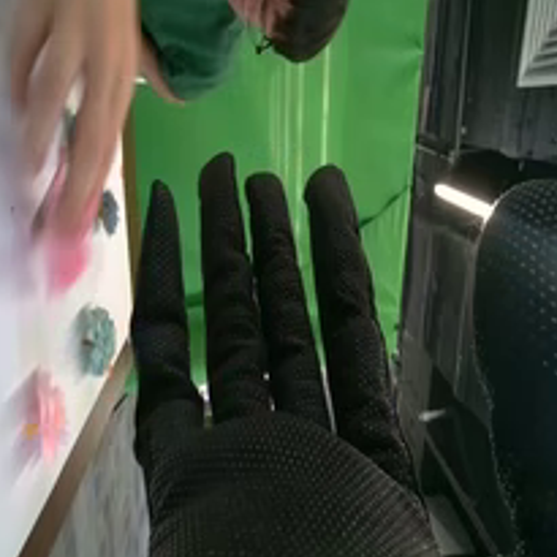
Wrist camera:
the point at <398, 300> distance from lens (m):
1.566
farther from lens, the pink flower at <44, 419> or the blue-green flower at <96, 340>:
blue-green flower
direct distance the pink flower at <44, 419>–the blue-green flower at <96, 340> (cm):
9.2
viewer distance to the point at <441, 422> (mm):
2510
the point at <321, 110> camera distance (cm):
142.7
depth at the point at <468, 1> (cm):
245.5
